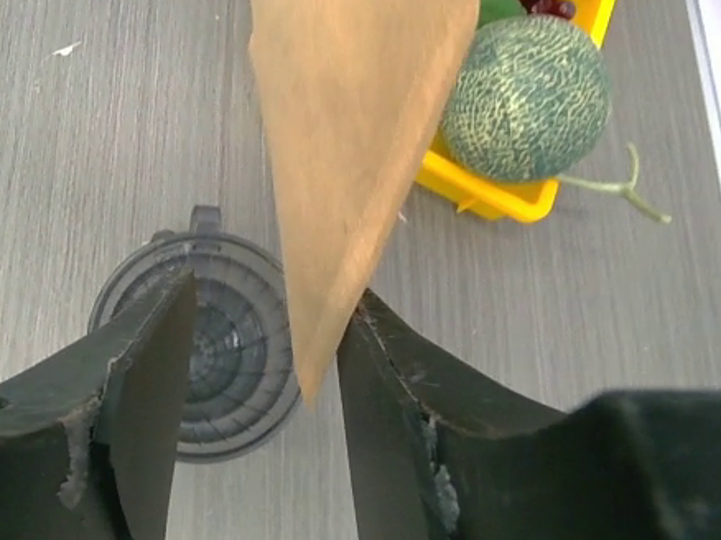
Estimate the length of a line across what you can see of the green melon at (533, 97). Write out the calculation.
Real size ≈ 11.3 cm
Edge pixels: (498, 182), (564, 22)
Size in the image = √((564 − 498)² + (182 − 22)²) = 173 px
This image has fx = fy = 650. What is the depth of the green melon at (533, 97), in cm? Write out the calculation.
Distance from the camera = focal length × real size ÷ size in the image = 650 × 11.3 ÷ 173 = 42.5 cm
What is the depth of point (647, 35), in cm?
63.9
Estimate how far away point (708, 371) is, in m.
0.545
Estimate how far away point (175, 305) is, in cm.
12.5
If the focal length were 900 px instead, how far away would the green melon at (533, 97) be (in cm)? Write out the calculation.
Distance from the camera = focal length × real size ÷ size in the image = 900 × 11.3 ÷ 173 = 58.8 cm
